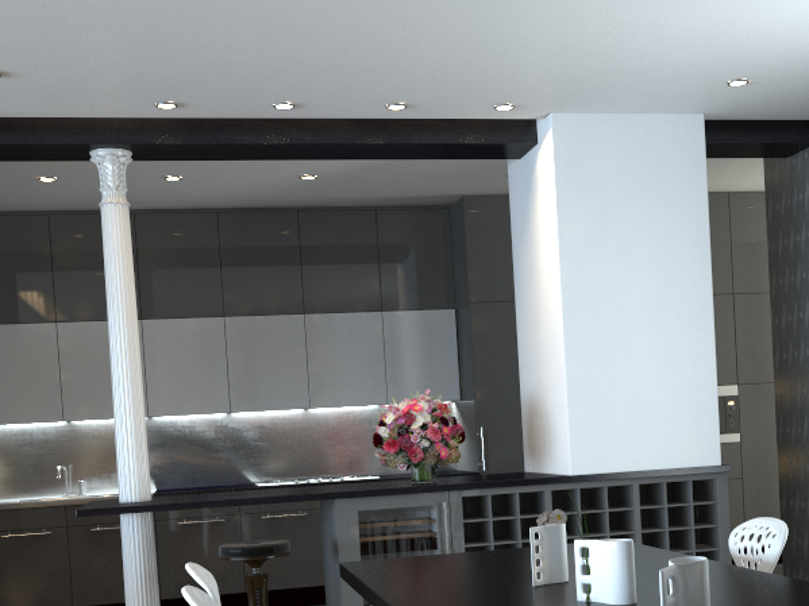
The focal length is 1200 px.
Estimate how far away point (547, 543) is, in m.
3.786
